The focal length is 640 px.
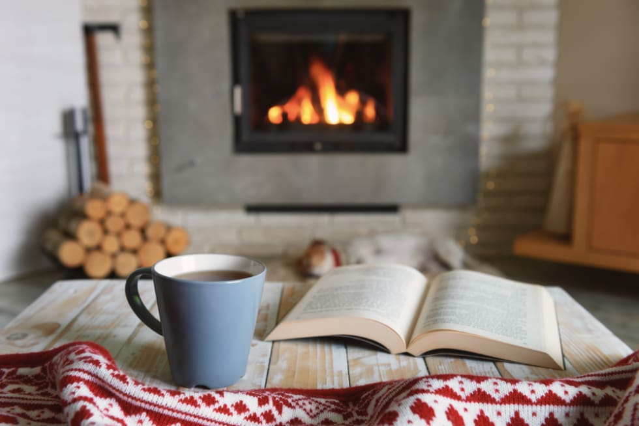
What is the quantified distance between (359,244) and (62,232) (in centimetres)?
109

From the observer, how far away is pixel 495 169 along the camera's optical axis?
2613 mm

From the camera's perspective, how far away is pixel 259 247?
2654mm

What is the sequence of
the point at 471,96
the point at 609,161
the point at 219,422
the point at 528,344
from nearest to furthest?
the point at 219,422 → the point at 528,344 → the point at 609,161 → the point at 471,96

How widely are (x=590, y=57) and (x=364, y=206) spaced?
1.05m

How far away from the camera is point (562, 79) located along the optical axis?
2.57 m

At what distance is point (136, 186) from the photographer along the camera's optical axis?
8.69 feet

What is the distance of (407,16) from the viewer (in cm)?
243

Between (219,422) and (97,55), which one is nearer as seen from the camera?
(219,422)

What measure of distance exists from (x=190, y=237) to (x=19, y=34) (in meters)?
0.95

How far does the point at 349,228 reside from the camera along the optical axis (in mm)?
2646

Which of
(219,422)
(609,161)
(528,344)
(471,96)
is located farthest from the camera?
(471,96)

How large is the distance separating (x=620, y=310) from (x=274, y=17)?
1.58 metres

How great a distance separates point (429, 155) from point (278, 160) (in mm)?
589

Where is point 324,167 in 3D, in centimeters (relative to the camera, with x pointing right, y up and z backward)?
(2, 18, -253)

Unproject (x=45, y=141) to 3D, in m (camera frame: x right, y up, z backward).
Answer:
(-1.03, 0.27, -2.42)

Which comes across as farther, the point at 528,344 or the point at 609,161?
the point at 609,161

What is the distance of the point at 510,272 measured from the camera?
247 centimetres

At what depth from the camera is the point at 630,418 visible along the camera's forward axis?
48 cm

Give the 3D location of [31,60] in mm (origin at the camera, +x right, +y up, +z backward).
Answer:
(-1042, 553, -2328)

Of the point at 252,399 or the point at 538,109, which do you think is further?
the point at 538,109

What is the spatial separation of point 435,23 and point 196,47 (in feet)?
2.98

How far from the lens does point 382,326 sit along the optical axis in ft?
2.33
